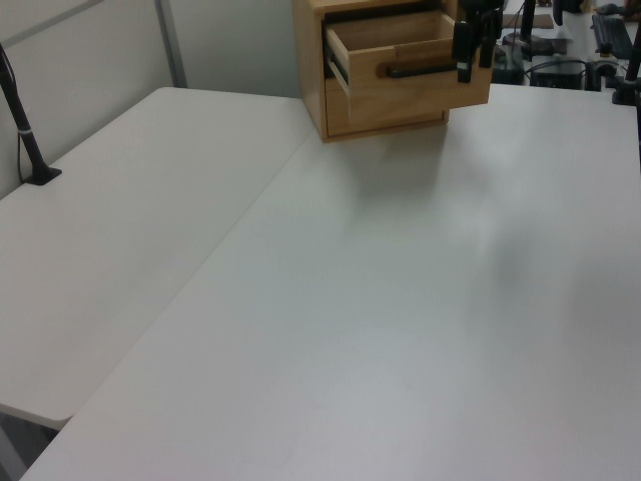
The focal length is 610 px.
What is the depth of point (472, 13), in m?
0.995
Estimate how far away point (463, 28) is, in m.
0.984
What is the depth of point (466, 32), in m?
0.983
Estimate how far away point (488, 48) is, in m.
1.089
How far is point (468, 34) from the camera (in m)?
0.983
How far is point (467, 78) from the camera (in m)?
1.043
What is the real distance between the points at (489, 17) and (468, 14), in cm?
5.5
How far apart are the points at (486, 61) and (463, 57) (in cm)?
11.8
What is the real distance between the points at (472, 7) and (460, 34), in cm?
4.8
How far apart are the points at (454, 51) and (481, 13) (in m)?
0.073
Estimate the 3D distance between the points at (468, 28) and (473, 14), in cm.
3.5
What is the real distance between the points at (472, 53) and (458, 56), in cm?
2.7
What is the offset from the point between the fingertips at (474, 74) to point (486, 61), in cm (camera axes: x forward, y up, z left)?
1.8, 2.8, -2.6
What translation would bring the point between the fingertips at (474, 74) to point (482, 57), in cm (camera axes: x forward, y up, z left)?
1.9, 3.6, -1.9
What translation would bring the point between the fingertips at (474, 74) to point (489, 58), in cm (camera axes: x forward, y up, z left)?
1.3, 3.2, -3.0
